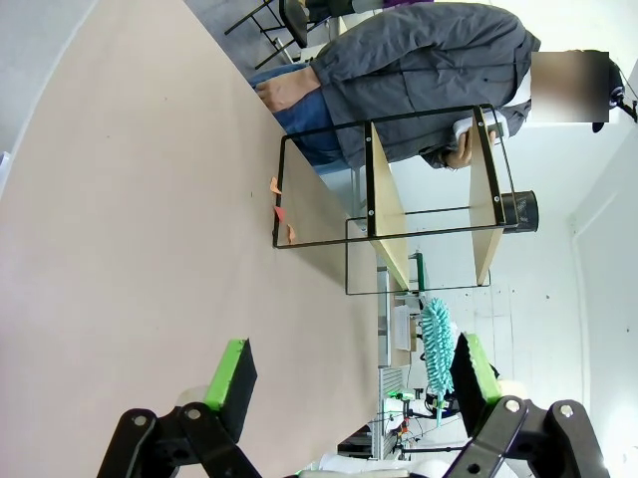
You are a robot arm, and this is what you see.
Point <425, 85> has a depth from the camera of 71 cm.
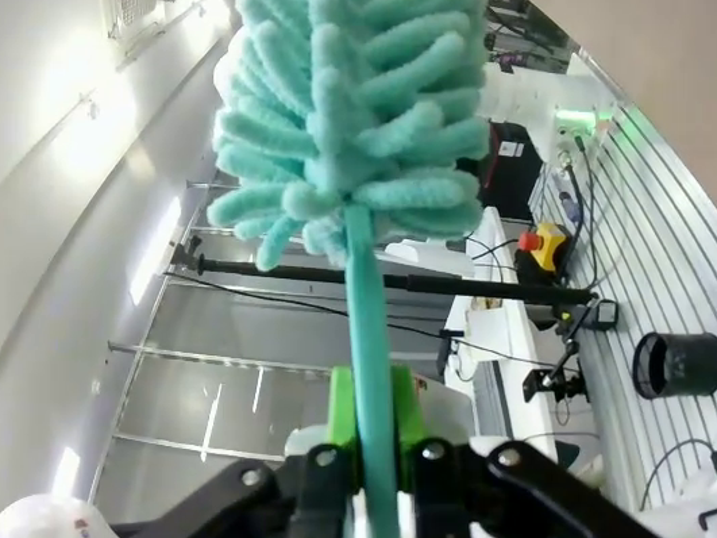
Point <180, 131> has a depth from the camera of 363 cm.
